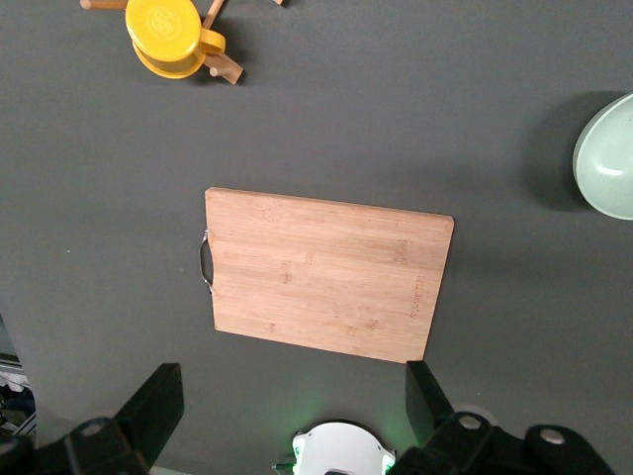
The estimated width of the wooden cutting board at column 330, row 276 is 0.32 m.
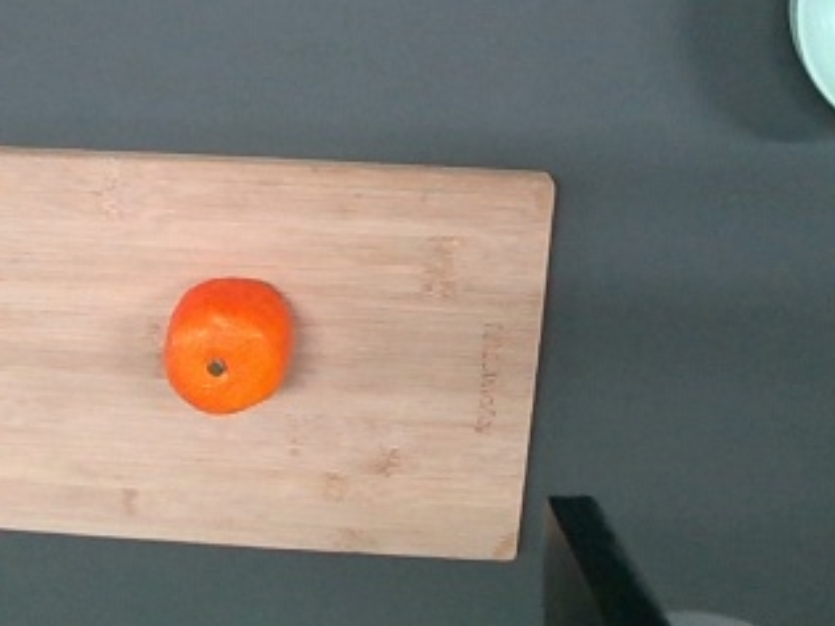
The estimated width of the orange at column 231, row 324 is 0.06 m.
